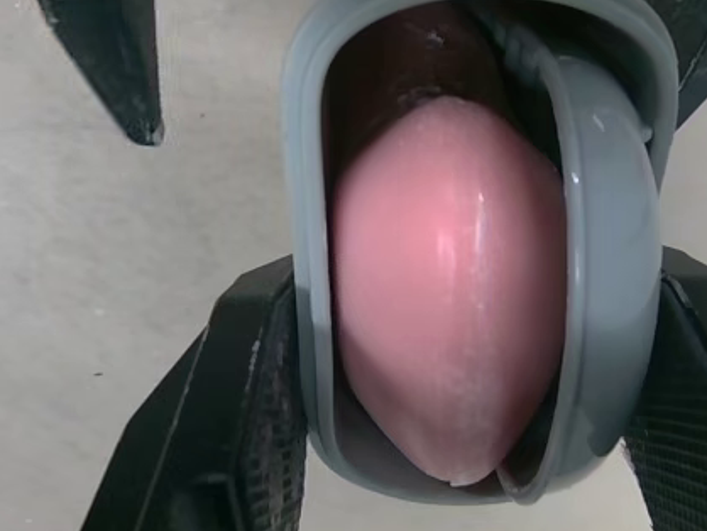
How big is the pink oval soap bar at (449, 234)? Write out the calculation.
Actual size ≈ 4.1 cm
Edges: (449, 97), (449, 481)
Size in the image = 481 − 97 = 384 px
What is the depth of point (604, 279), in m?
0.062
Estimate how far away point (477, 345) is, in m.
0.063
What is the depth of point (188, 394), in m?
0.064
